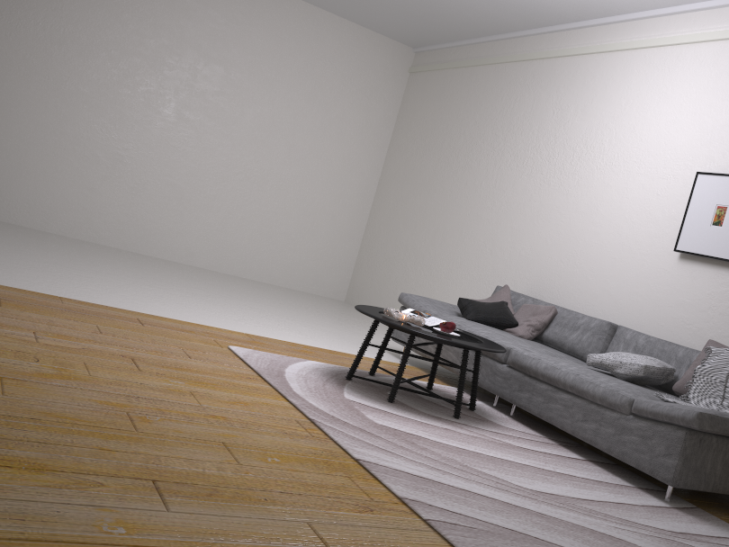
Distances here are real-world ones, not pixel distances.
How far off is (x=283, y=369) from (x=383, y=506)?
189 cm

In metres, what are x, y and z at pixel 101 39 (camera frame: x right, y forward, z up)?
(-2.67, 8.16, 2.38)

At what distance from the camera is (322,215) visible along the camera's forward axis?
9540mm

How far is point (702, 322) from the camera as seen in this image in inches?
205

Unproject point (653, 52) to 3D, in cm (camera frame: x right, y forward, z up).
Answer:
(227, 615, 174)

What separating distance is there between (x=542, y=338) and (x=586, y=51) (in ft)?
8.66

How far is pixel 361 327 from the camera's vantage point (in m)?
7.65

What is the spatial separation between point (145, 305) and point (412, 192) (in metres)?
4.19

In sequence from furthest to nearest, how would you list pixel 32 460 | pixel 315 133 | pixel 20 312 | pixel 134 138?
1. pixel 315 133
2. pixel 134 138
3. pixel 20 312
4. pixel 32 460

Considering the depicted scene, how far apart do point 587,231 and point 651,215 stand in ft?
2.13

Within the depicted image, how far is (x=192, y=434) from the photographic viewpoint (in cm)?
293

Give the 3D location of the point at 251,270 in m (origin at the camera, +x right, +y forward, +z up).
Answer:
(-1.30, 9.27, 0.04)

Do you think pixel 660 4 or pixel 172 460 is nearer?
pixel 172 460

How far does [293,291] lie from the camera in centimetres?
926

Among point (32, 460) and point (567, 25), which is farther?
point (567, 25)

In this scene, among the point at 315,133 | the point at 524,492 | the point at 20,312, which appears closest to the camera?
the point at 524,492

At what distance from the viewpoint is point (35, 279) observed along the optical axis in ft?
17.4

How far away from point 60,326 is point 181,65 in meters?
5.11

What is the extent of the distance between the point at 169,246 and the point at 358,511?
6.64 meters

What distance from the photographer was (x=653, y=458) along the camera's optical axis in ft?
12.9

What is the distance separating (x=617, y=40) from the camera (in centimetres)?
654

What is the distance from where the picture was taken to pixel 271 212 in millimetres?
9255

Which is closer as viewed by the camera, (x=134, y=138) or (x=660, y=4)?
(x=660, y=4)
